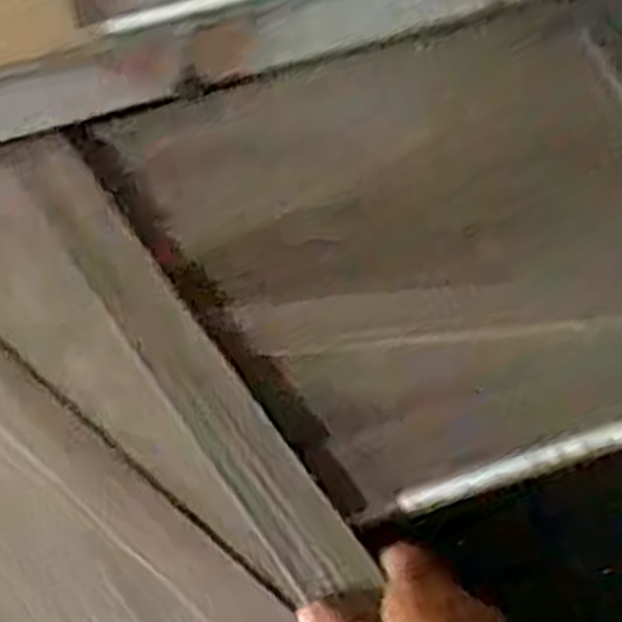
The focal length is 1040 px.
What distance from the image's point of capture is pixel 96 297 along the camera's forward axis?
726mm

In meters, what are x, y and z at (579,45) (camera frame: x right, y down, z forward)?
(0.224, -0.221, 0.955)

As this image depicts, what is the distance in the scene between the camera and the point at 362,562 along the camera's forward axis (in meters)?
0.656

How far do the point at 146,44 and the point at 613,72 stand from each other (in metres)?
0.393

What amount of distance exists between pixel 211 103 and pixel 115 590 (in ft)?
1.231

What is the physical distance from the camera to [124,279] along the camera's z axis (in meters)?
0.734

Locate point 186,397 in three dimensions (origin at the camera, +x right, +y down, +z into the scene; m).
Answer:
(-0.084, 0.059, 0.698)

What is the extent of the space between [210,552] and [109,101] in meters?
0.348

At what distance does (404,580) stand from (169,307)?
0.839ft

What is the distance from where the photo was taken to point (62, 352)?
2.327 feet

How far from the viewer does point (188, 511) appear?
0.665 m

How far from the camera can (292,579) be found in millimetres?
646

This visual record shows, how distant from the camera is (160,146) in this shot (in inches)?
31.45

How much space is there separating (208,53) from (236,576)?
385 mm

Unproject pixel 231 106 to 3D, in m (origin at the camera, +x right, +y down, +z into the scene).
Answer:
(-0.061, -0.152, 0.803)

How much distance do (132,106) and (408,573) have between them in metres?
0.405

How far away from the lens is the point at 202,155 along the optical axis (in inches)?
31.71

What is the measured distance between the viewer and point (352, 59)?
31.25 inches
